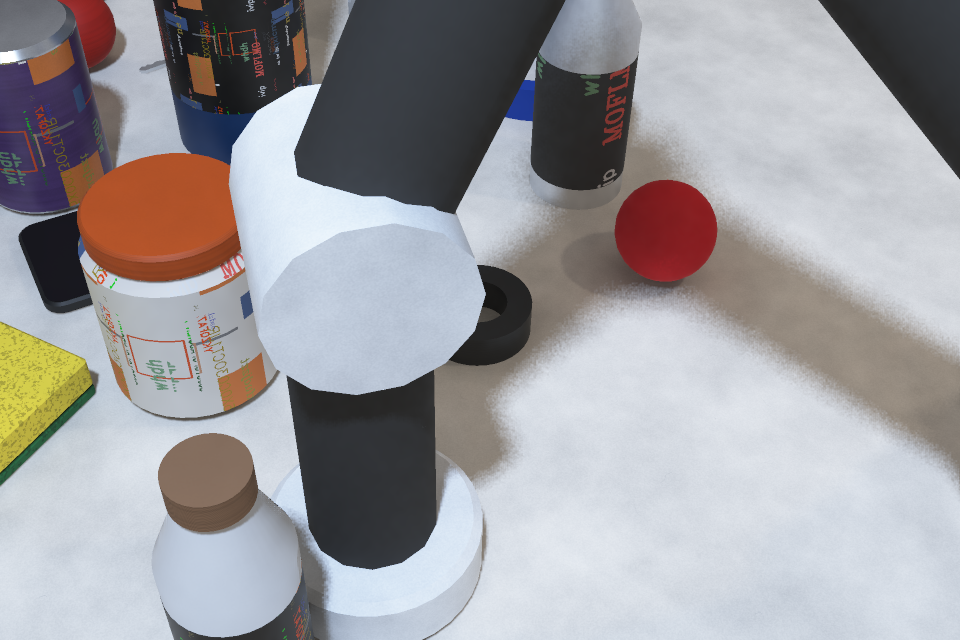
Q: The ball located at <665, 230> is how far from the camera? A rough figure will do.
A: 24 inches
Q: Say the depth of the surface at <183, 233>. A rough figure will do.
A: 20 inches
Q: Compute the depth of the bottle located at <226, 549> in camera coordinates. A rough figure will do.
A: 15 inches
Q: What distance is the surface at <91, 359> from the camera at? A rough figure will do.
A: 24 inches
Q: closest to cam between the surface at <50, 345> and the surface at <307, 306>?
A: The surface at <307, 306>
